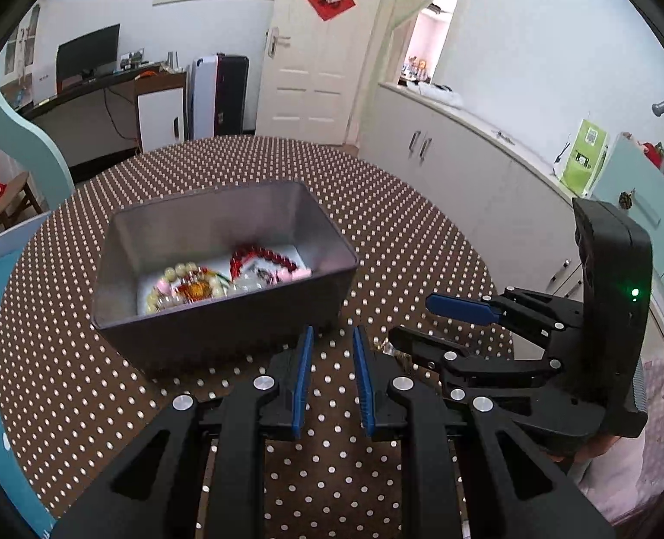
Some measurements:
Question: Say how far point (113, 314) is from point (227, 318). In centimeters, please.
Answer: 7.1

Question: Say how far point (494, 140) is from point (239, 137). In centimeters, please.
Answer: 78.3

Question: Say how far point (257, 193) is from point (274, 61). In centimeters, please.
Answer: 199.4

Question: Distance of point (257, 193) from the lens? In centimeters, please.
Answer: 18.4

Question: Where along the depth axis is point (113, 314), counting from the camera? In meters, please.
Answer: 0.109

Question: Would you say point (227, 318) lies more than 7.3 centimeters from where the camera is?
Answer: yes

